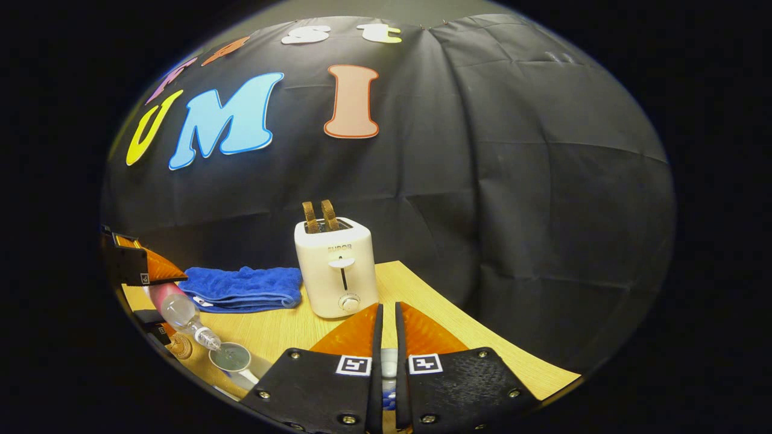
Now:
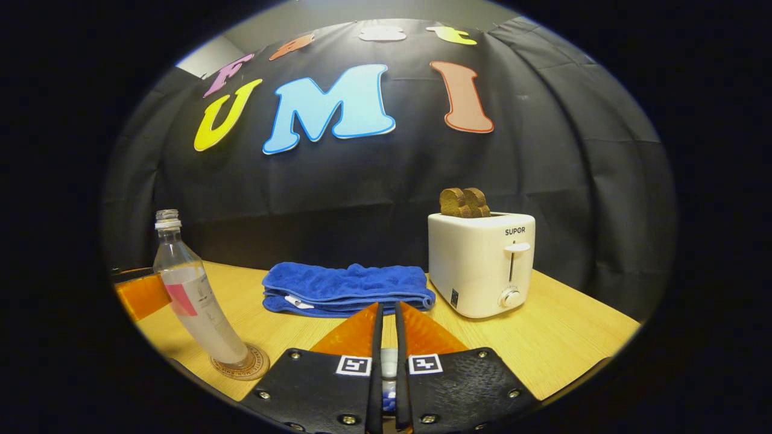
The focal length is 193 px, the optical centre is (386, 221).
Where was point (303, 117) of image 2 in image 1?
[200, 133]
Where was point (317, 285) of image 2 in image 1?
[215, 287]
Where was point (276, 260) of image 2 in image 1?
[186, 265]
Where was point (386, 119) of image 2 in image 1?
[264, 133]
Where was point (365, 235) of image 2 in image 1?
[249, 242]
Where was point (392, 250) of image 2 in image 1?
[273, 253]
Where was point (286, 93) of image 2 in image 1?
[193, 107]
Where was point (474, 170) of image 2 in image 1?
[352, 175]
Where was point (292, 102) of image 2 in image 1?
[195, 117]
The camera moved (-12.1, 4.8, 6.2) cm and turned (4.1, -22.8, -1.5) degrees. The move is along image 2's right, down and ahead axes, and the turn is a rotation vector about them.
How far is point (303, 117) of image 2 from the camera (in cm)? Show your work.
Same point in image 1: (200, 133)
Lens distortion: too large to triangulate
Depth by eye ≈ 38.7 cm
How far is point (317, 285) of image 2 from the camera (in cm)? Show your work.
Same point in image 1: (215, 287)
Lens distortion: too large to triangulate
Depth by eye ≈ 32.9 cm
